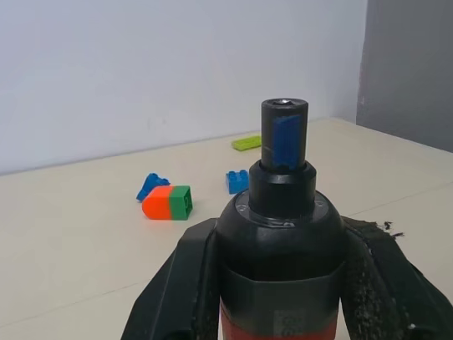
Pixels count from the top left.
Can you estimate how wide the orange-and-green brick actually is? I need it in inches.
2.2 inches
